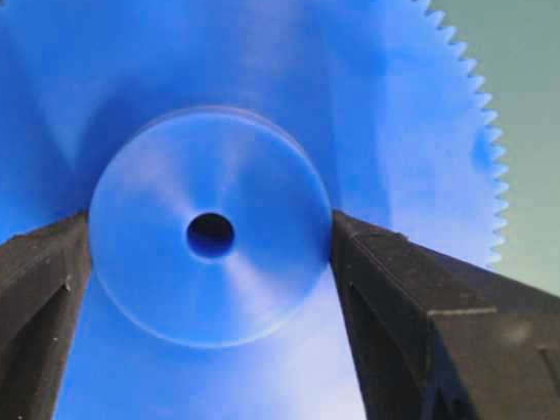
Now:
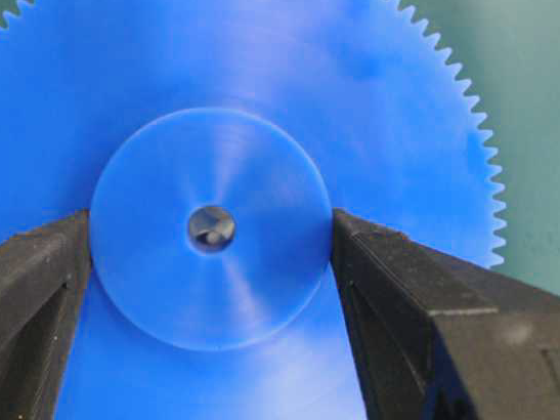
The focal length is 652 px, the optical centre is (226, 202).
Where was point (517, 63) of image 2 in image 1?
out of view
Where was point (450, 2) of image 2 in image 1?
out of view
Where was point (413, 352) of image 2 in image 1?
on the gripper
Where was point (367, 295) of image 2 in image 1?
on the gripper
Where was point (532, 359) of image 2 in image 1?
on the gripper
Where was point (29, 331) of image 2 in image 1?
on the gripper
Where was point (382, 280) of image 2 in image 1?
on the gripper
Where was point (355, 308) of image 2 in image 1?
on the gripper
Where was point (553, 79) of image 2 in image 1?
out of view
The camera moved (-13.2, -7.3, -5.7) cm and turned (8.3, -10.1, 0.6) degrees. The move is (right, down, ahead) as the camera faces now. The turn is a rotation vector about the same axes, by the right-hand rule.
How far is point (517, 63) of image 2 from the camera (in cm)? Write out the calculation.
Same point in image 1: out of view, so can't triangulate
Estimated depth ~ 23.2 cm
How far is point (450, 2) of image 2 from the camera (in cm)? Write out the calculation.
Same point in image 1: out of view, so can't triangulate
Estimated depth ~ 23.3 cm
